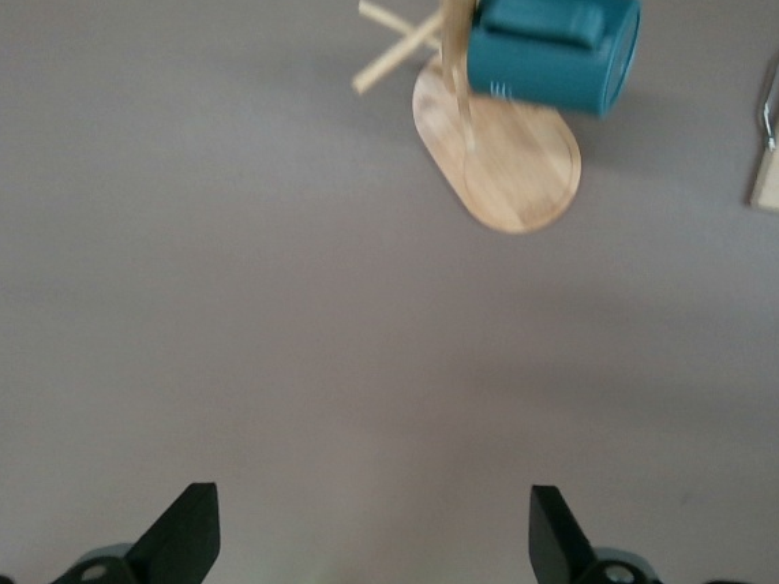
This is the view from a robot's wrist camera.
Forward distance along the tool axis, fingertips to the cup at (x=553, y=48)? 20.8 cm
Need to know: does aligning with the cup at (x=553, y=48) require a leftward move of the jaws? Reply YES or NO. NO
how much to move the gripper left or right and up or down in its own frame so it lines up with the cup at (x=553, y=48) 10.8 cm to the right; 22.5 cm up
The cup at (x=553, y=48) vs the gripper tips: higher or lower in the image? higher
